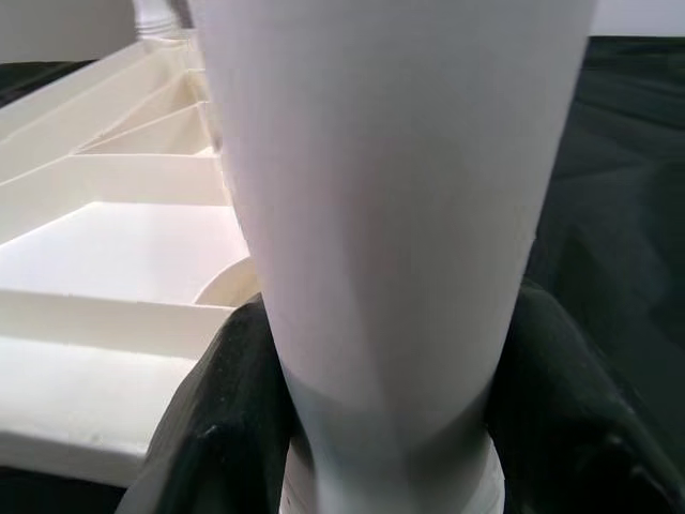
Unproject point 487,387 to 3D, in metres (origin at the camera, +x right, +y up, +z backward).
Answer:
(0.021, -0.020, -0.064)

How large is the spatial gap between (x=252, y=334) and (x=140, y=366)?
0.404 ft

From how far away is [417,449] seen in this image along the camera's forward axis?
63 mm

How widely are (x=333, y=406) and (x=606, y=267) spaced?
192 millimetres

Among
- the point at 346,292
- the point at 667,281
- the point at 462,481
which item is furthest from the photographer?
the point at 667,281

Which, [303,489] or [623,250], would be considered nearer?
[303,489]

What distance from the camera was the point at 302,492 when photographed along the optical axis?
0.249 ft

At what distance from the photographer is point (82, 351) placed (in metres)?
0.171

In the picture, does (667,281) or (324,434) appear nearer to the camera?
(324,434)

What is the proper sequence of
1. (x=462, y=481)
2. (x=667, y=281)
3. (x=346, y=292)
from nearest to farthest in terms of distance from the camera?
(x=346, y=292) < (x=462, y=481) < (x=667, y=281)

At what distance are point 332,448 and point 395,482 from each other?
12 mm

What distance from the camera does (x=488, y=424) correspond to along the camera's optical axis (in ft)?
0.228

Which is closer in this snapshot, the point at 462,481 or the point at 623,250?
the point at 462,481

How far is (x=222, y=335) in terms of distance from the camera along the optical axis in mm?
68

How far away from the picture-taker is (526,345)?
0.062m

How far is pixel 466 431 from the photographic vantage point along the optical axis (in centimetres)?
6.6

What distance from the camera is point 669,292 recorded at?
0.617ft

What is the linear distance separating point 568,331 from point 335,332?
0.114 ft

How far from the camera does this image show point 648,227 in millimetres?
229

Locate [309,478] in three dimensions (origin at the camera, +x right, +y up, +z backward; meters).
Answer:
(-0.006, -0.038, -0.073)

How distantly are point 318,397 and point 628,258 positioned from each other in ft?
0.676

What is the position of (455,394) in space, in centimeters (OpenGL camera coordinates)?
(1.5, -2.0, -5.9)
